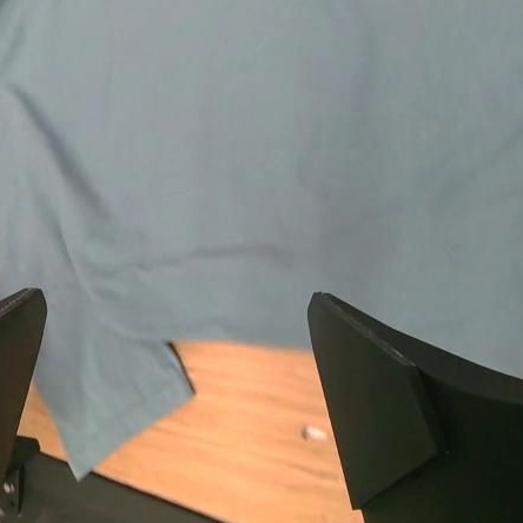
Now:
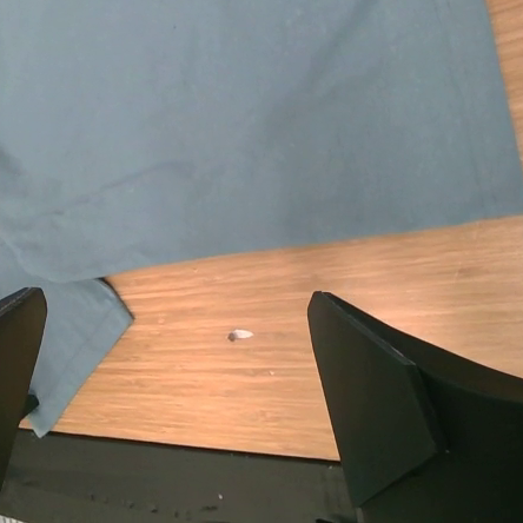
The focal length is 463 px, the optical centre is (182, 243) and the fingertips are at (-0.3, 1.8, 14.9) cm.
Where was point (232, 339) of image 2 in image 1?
[304, 436]
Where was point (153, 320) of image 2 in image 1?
[223, 396]
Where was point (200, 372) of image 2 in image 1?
[264, 459]
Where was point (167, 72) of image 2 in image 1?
[281, 157]
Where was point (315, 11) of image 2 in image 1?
[456, 132]
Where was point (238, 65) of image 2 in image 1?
[360, 168]
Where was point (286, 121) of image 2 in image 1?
[402, 236]
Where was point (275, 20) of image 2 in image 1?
[410, 132]
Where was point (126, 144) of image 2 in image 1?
[224, 216]
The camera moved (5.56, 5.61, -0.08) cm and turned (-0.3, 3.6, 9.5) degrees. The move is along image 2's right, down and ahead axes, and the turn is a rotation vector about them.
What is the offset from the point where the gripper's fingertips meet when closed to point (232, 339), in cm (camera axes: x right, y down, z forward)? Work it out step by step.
In image 1: (304, 436)
Lens distortion: small
With the camera's turn undone = (304, 436) rotated by (0.3, -3.6, -9.5) degrees = (302, 410)
Shift in y = 410 - 339 = 71 px
Pixels from centre = 410 - 243 = 167 px
Depth = (focal length * move down - pixels from centre * move ahead) / shift = (463 * 5.61 - 167 * (-0.08)) / 71 = (2597.43 - (-13.36)) / 71 = 2610.79 / 71 = 36.8 cm
Right of the camera = (x - centre x) * depth / focal length = (232 - 182) * 36.8 / 463 = 4.0 cm
Down from the camera = (y - centre y) * depth / focal length = (339 - 243) * 36.8 / 463 = 7.6 cm
From the fingertips = (right, down, depth) - fingertips = (4.0, 7.6, 36.8) - (-0.3, 1.8, 14.9) = (4.3, 5.8, 21.9) cm
Between the fingers? no
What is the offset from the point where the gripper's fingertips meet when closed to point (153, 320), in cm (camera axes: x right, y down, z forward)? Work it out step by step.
In image 1: (223, 396)
Lens distortion: small
With the camera's turn undone = (223, 396) rotated by (0.3, -3.6, -9.5) degrees = (218, 386)
Shift in y = 386 - 320 = 66 px
Pixels from centre = 386 - 243 = 143 px
Depth = (focal length * move down - pixels from centre * move ahead) / shift = (463 * 5.61 - 143 * (-0.08)) / 66 = (2597.43 - (-11.44)) / 66 = 2608.87 / 66 = 39.5 cm
Right of the camera = (x - centre x) * depth / focal length = (153 - 182) * 39.5 / 463 = -2.5 cm
Down from the camera = (y - centre y) * depth / focal length = (320 - 243) * 39.5 / 463 = 6.6 cm
From the fingertips = (right, down, depth) - fingertips = (-2.5, 6.6, 39.5) - (-0.3, 1.8, 14.9) = (-2.2, 4.8, 24.6) cm
Between the fingers? no
